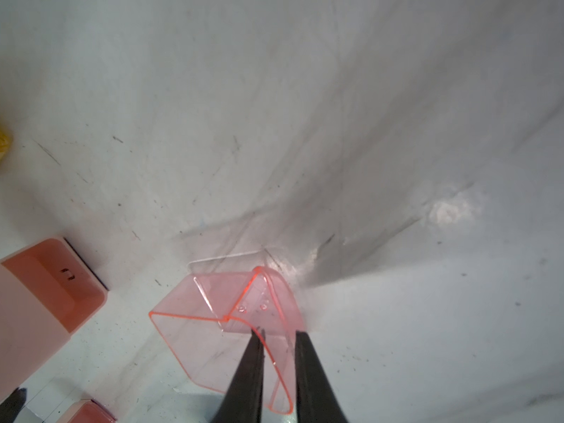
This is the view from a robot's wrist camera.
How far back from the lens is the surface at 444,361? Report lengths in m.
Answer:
0.104
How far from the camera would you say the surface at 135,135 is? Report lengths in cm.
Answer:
10.1
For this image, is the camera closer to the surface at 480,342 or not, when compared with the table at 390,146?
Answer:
No
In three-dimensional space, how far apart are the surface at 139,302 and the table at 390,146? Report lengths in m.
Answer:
0.176
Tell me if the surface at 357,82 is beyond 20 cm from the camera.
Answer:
No
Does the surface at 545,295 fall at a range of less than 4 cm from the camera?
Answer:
No
